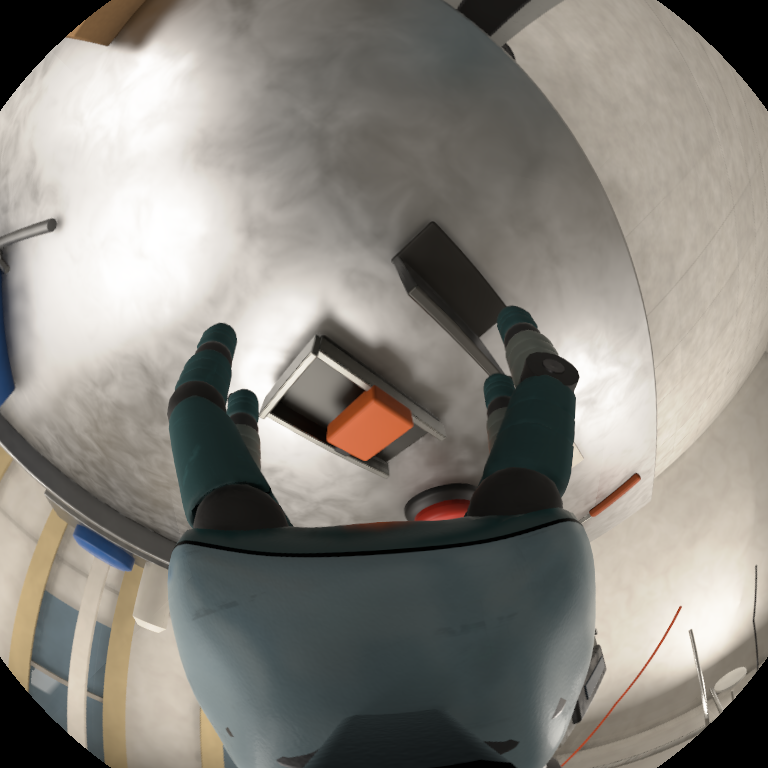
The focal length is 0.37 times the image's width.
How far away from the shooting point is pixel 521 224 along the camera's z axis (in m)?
0.213

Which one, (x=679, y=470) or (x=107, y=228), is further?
(x=679, y=470)

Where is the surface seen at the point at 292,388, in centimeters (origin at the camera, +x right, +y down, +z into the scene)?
(-9.7, 0.5, 29.1)

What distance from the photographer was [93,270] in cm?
18.3

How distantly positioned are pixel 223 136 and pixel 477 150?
0.214 metres

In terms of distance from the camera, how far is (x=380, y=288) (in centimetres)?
24.7

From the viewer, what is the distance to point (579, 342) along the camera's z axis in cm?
29.5

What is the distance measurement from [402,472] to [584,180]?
0.443m

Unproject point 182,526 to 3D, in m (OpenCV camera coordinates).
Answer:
(-0.521, 0.369, 0.540)

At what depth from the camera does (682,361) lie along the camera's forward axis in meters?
1.469

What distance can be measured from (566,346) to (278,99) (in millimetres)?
394

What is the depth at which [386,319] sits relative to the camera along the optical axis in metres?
0.266

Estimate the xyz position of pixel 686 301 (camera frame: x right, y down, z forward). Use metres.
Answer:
(2.169, -0.591, 1.134)

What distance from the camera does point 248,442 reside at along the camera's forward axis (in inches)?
4.12

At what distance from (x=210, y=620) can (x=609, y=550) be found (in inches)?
210.36

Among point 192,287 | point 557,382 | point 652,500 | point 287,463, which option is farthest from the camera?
point 652,500

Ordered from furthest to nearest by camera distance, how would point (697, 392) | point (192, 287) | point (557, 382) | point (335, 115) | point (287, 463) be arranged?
1. point (697, 392)
2. point (287, 463)
3. point (192, 287)
4. point (335, 115)
5. point (557, 382)

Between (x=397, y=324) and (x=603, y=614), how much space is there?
17.444 feet

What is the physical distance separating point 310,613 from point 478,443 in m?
0.397

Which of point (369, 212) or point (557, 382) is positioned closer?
point (557, 382)

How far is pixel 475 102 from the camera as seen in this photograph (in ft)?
0.471

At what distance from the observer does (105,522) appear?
1.528 feet

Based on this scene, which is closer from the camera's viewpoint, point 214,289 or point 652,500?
point 214,289
